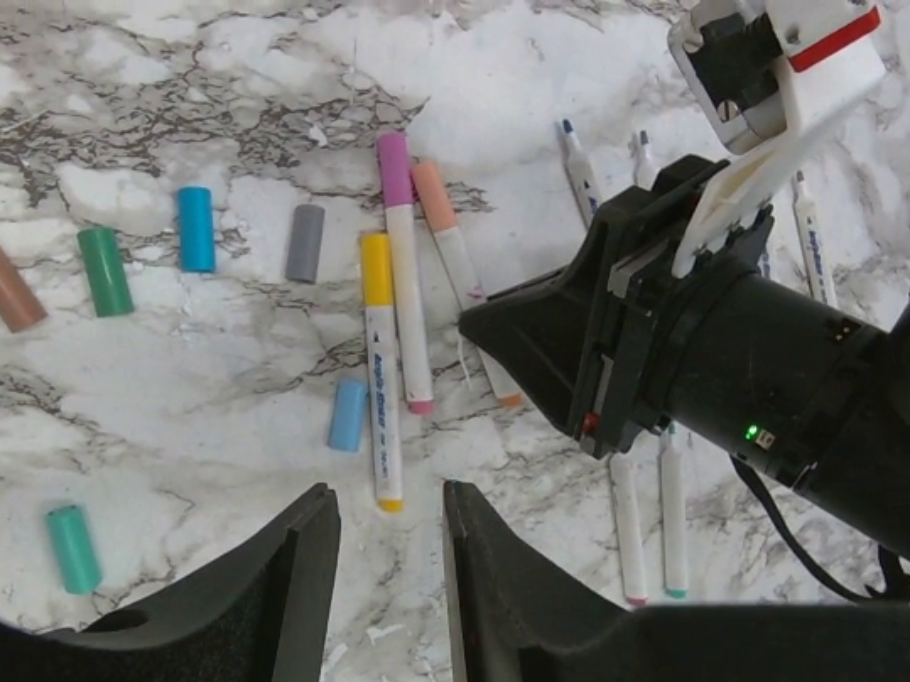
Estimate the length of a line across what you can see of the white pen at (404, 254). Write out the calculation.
Real size: about 12.3 cm
Endpoints: (391, 132), (422, 414)
Size in the image = sqrt((422 - 391)^2 + (414 - 132)^2) = 284 px
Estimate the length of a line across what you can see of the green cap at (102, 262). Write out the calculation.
Real size: about 3.0 cm
Endpoints: (94, 228), (116, 315)
Size in the image = sqrt((116 - 94)^2 + (315 - 228)^2) = 90 px
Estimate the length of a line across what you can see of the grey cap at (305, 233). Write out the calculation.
Real size: about 3.1 cm
Endpoints: (299, 281), (310, 204)
Size in the image = sqrt((310 - 299)^2 + (281 - 204)^2) = 78 px
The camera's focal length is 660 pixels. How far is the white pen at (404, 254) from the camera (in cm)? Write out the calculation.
Distance from the camera = focal length * real size / size in the image = 660 * 12.3 / 284 = 28.6 cm
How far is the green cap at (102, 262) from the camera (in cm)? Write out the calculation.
Distance from the camera = focal length * real size / size in the image = 660 * 3.0 / 90 = 22.0 cm
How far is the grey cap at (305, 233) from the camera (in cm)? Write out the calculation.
Distance from the camera = focal length * real size / size in the image = 660 * 3.1 / 78 = 26.2 cm
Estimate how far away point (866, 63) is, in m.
0.169
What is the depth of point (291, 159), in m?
0.268
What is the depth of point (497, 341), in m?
0.296
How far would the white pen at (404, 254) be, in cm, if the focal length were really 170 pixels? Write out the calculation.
Distance from the camera = focal length * real size / size in the image = 170 * 12.3 / 284 = 7.4 cm
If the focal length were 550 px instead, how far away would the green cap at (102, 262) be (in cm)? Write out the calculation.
Distance from the camera = focal length * real size / size in the image = 550 * 3.0 / 90 = 18.3 cm
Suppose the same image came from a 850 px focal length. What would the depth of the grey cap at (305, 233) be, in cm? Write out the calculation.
Distance from the camera = focal length * real size / size in the image = 850 * 3.1 / 78 = 33.8 cm
